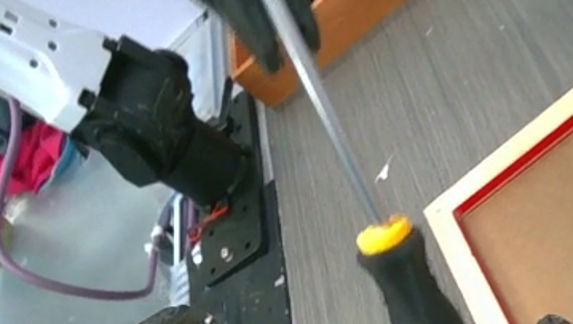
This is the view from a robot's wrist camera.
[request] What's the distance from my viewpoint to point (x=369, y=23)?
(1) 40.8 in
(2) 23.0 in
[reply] 2
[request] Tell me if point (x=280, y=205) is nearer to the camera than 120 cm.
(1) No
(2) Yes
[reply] 2
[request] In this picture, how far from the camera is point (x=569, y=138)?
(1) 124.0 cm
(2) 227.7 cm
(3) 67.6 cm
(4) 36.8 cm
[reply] 4
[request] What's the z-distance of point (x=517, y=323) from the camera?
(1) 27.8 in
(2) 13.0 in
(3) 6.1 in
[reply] 2
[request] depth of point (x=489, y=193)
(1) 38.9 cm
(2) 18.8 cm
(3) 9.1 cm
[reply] 1
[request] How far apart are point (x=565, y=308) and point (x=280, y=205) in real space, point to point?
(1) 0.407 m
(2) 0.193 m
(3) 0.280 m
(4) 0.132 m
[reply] 3
